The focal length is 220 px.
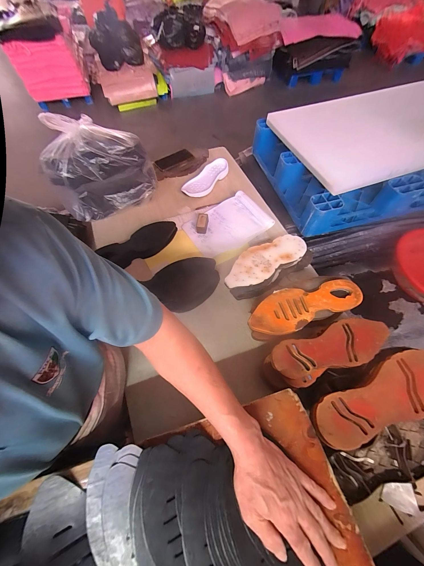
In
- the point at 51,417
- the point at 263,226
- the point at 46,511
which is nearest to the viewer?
the point at 51,417

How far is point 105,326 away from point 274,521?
12.89 inches

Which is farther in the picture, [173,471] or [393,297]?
[393,297]

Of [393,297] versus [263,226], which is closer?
[263,226]

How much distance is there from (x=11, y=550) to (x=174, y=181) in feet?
3.45

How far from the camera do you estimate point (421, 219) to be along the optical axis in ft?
3.30

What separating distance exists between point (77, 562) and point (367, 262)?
132.0 centimetres

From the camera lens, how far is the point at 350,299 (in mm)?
551

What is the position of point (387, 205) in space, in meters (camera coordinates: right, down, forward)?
(0.673, -0.297, 0.851)

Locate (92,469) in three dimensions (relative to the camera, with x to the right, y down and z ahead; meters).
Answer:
(-0.181, 0.282, 0.336)

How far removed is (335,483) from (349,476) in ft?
0.63

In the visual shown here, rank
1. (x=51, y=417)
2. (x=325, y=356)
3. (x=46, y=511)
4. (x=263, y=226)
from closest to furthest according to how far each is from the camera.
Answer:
(x=51, y=417) < (x=46, y=511) < (x=325, y=356) < (x=263, y=226)

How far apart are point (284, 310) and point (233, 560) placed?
0.41 meters

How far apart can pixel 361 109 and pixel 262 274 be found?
1.10m

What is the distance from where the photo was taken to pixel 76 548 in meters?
0.30

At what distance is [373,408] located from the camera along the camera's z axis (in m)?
0.43

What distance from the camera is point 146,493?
31.7cm

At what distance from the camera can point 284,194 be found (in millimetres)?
958

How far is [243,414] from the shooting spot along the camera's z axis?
0.34 metres

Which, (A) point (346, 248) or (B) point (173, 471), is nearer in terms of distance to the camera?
(B) point (173, 471)

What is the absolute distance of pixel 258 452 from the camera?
31.1 centimetres

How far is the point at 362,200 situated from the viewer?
37.74 inches

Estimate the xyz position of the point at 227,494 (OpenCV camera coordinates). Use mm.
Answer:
(22, 304, 319)
